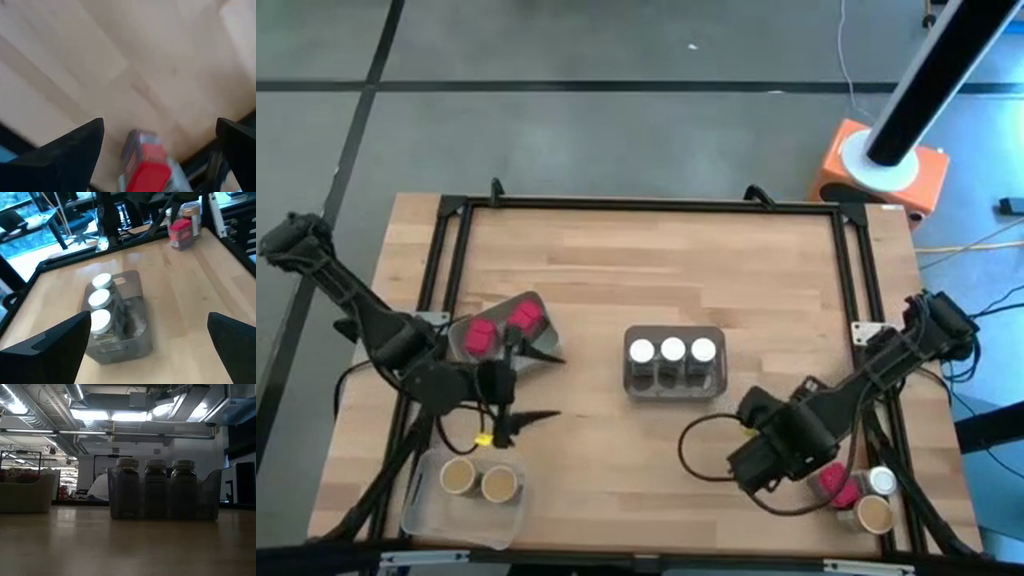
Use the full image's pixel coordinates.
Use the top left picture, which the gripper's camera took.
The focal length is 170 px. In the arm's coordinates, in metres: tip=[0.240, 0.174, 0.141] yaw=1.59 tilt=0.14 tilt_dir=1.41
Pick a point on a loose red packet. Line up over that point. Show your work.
Loose red packet: at (147, 166)
Where the gripper would land: (139, 69)
Error right in the picture ≈ 0.001 m
Error up in the picture ≈ -0.105 m
Picture right, in the arm's axes = (cos(yaw), sin(yaw)) = (cos(1.59), sin(1.59)) = (-0.019, 1.000)
Picture up, in the arm's axes = (-sin(yaw), cos(yaw)) = (-1.000, -0.019)
Move = error right × picture right + error up × picture up = 0.001 × (-0.019, 1.000) + (-0.105) × (-1.000, -0.019) = (0.105, 0.003) m
Target = tip + move = (0.240, 0.174) + (0.105, 0.003) = (0.345, 0.177) m
Distance to move = √(0.105² + 0.003²) = 0.105 m
Already lined up (within 0.02 m)? 0.105 ≥ 0.02, so no
